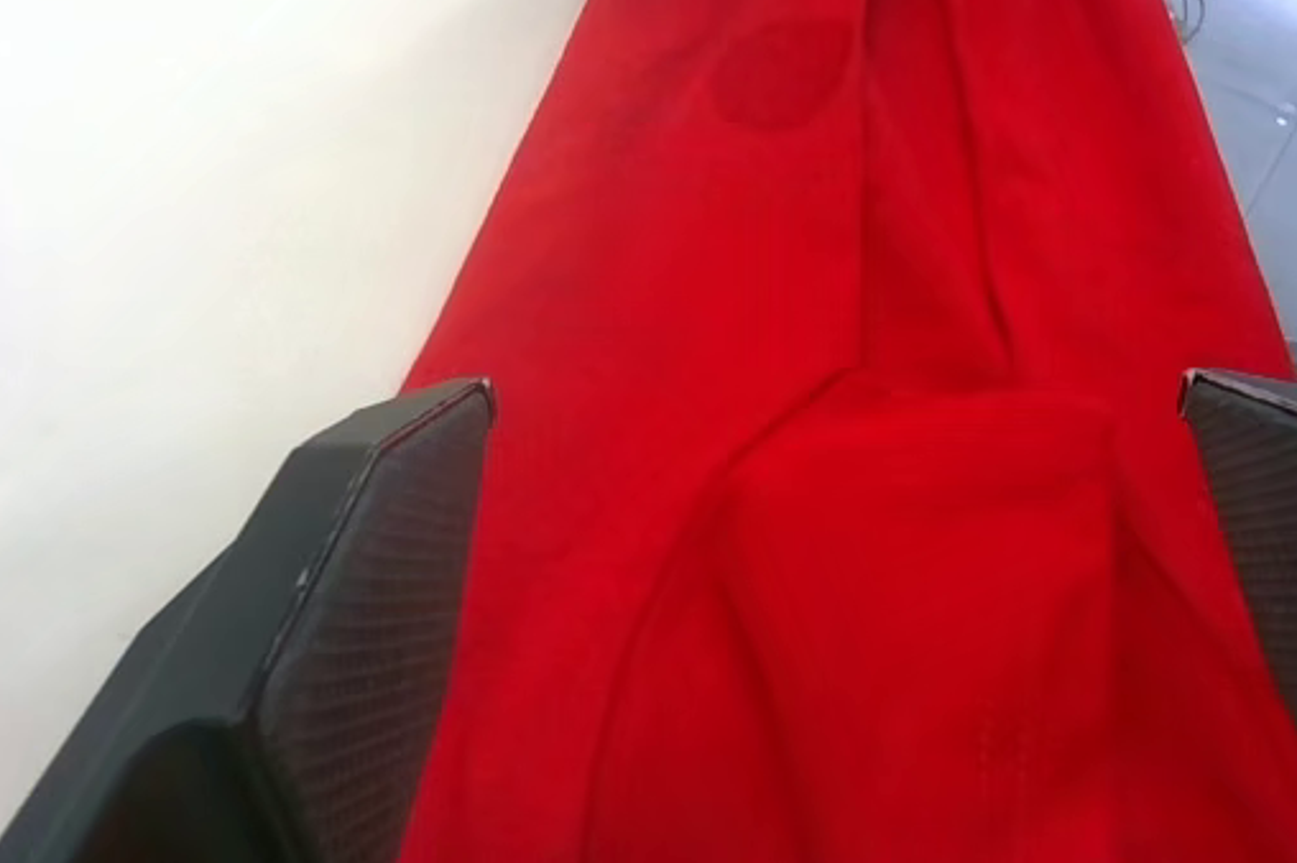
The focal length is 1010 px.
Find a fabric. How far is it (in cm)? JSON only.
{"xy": [861, 639], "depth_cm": 16.5}
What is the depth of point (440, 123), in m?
0.258
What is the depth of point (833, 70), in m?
0.256
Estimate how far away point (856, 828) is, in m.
0.148
